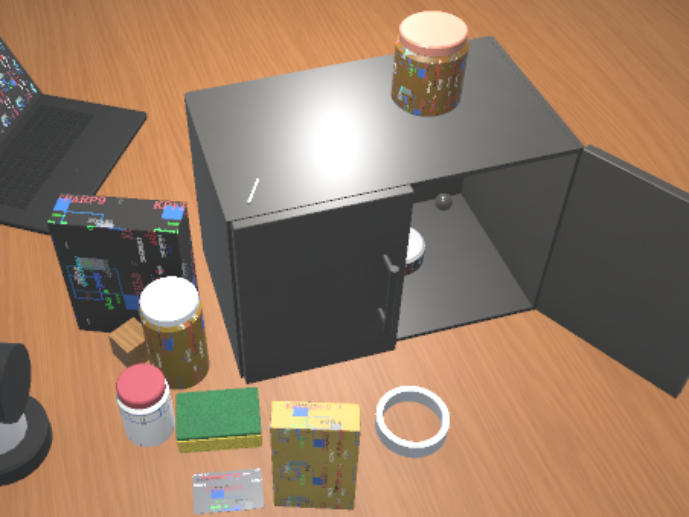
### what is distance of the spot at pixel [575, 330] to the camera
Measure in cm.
124.2

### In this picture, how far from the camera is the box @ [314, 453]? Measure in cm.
95.8

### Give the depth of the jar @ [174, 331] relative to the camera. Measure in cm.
106.1

